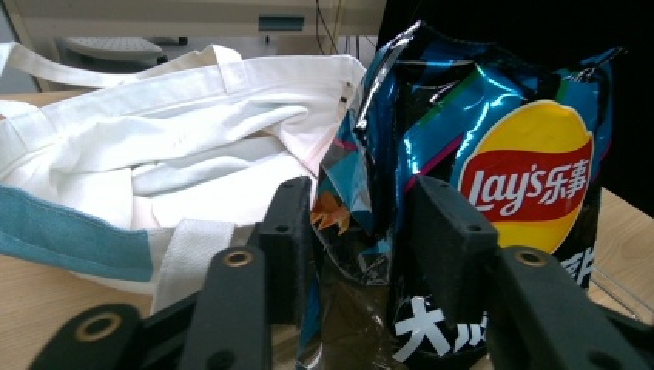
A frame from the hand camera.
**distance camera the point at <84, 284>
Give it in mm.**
roughly 228 mm

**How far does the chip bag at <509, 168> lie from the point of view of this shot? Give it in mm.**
roughly 118 mm

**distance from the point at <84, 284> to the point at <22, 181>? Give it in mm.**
roughly 78 mm

